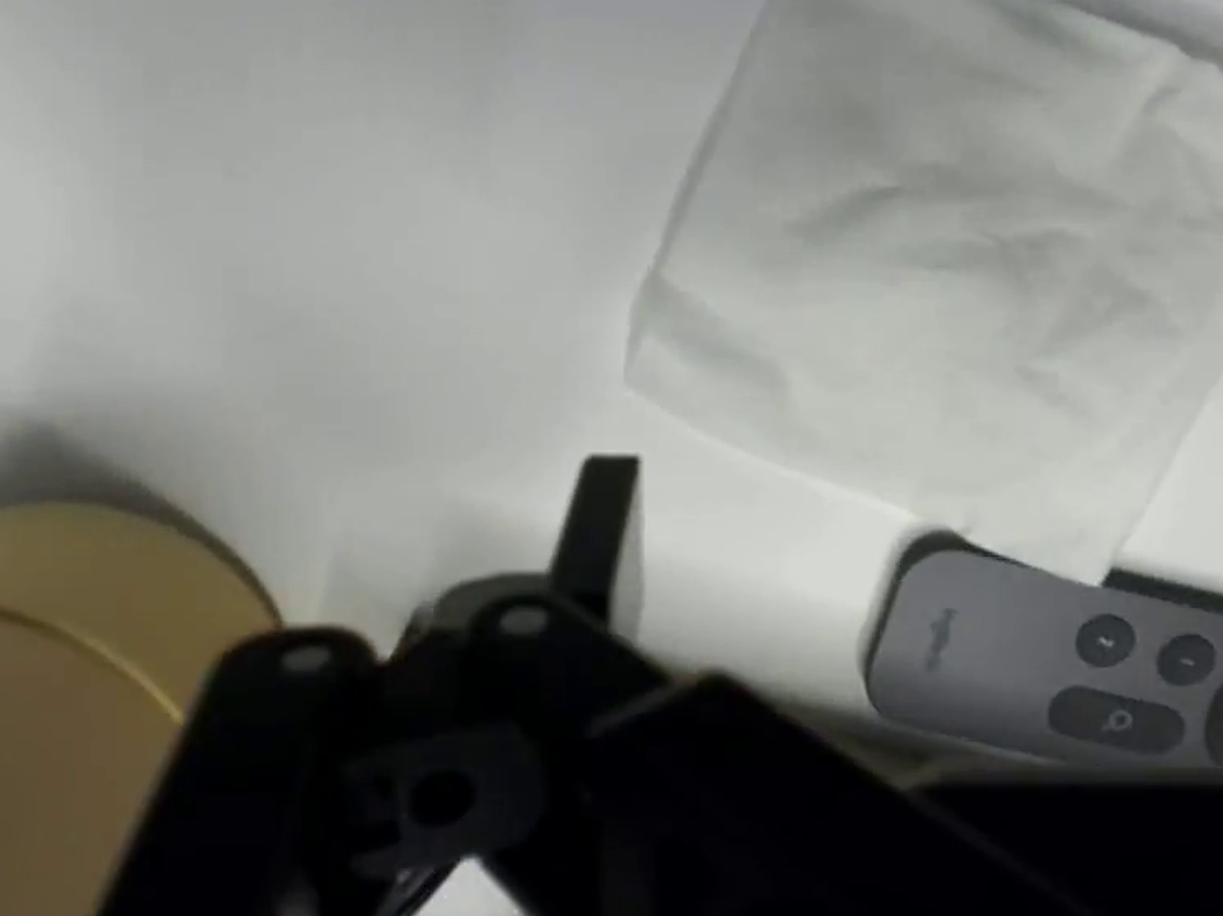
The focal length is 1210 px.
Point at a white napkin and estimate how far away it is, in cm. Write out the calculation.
Pixel: (998, 190)
Opposite edges: (868, 494), (1075, 9)
Span in the image = √((1075 - 868)² + (494 - 9)²) = 527 px
Actual span ≈ 11.0 cm
Distance = focal length · actual span / span in the image = 1210 · 11.0 / 527 = 25.3 cm
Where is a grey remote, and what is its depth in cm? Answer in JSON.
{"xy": [1123, 672], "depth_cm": 27.9}
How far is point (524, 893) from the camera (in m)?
0.111
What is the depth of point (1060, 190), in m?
0.250
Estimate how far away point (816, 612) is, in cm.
27.9
